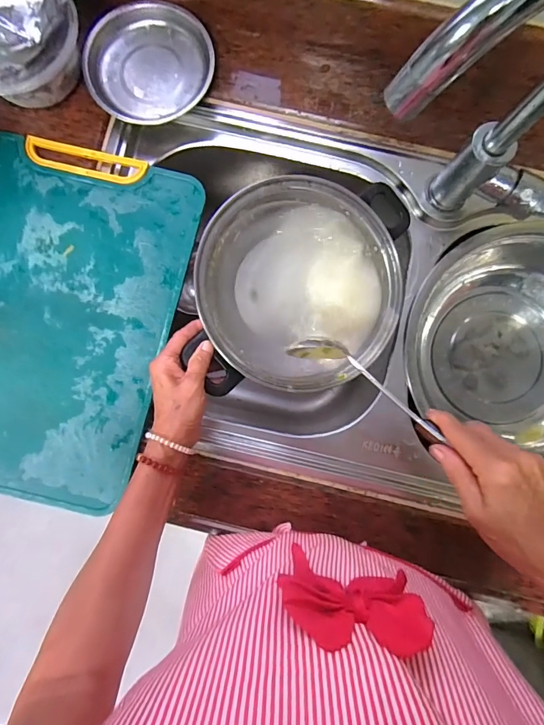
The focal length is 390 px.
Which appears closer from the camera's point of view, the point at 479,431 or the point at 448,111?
the point at 479,431

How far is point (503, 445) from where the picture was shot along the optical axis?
0.29 metres

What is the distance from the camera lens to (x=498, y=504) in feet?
0.91

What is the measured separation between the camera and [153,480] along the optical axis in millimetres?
363

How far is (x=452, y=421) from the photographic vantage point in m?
0.33

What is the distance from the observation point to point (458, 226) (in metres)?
0.48

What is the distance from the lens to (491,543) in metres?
0.28

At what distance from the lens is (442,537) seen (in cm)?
44.4

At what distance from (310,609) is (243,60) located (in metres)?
0.56

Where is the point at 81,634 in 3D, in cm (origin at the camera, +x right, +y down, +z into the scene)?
(-14.5, 20.8, 31.3)

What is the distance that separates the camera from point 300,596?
24.4 centimetres

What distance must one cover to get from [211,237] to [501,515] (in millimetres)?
357

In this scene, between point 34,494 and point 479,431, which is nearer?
point 479,431

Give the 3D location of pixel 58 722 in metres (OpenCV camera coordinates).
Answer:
(-0.149, 0.250, 0.287)

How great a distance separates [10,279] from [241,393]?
0.36 m

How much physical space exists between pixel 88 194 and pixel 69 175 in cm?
3.6

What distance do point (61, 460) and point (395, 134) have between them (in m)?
0.54

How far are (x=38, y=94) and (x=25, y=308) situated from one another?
24.0 cm

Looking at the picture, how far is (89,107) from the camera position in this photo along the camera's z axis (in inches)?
17.91

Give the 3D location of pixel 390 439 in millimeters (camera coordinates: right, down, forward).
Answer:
(144, 92, 472)

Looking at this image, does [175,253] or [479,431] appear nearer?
[479,431]
